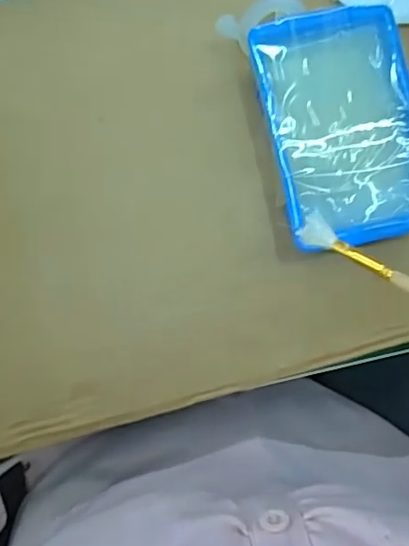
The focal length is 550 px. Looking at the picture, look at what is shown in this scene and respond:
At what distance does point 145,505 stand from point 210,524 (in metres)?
0.041

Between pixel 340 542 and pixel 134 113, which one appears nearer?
pixel 340 542

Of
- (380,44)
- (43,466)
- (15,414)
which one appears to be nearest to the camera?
(380,44)

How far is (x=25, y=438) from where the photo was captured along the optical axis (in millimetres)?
371

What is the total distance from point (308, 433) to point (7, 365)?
23.2 centimetres

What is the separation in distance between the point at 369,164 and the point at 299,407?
0.735ft

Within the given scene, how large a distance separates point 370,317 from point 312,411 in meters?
0.123

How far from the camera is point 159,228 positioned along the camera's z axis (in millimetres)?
386

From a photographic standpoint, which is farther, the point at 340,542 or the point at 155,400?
the point at 155,400

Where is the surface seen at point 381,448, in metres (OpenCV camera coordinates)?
(0.149, 0.144, 0.459)

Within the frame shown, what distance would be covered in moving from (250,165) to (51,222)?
0.141 metres

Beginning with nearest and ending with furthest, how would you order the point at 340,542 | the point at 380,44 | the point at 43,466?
1. the point at 340,542
2. the point at 380,44
3. the point at 43,466

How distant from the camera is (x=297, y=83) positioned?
1.066 feet

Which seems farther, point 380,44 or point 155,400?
point 155,400

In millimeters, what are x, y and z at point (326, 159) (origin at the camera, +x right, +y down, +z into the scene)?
(75, -70, 324)

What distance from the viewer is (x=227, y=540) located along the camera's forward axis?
0.263m

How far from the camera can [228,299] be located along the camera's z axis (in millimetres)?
384

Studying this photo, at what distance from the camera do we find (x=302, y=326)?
0.380m

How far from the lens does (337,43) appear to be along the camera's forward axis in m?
0.324

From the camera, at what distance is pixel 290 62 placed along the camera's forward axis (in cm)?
32.4

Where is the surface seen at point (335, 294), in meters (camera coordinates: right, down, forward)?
(0.092, 0.014, 0.376)

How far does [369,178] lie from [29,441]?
0.269m

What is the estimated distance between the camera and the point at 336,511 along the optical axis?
0.278m
